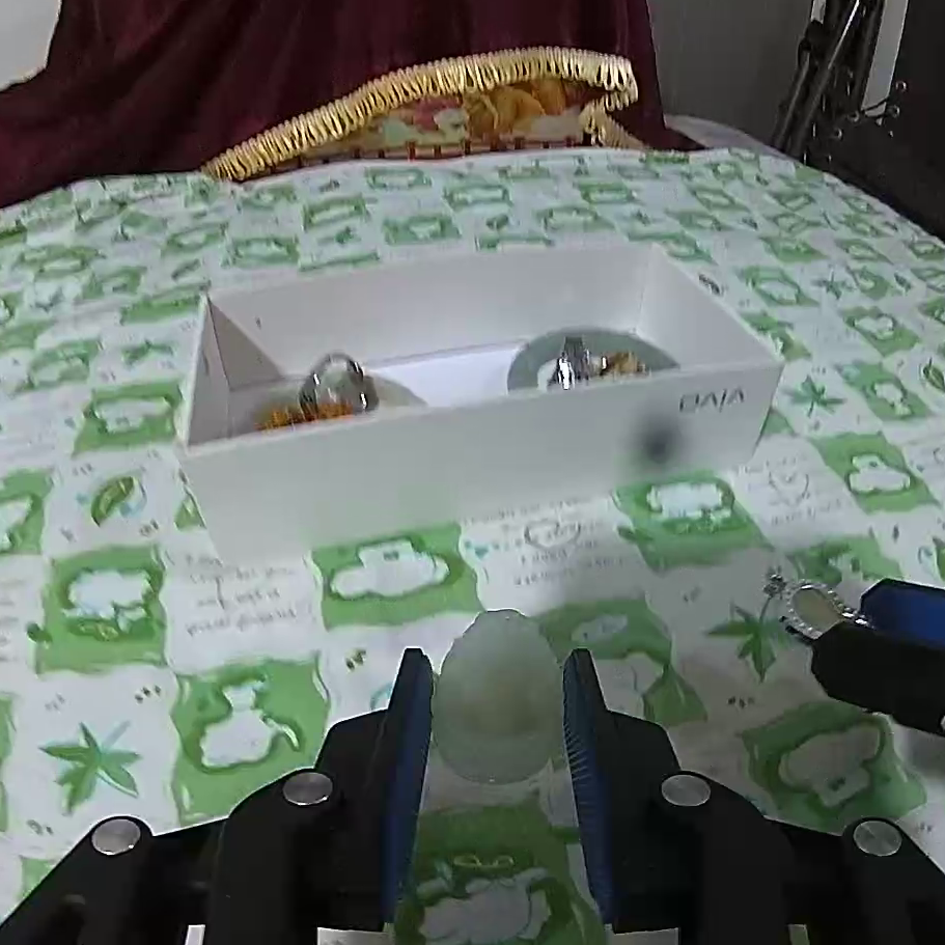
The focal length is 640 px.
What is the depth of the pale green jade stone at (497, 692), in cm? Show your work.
Physical size ≈ 3.6 cm
Endpoints: (497, 611), (497, 784)
Apparent size = 784 - 611 = 173 px
Depth = focal length · physical size / apparent size = 640 · 3.6 / 173 = 13.3 cm
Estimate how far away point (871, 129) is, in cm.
60.1
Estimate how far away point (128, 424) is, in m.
0.220
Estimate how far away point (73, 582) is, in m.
0.167
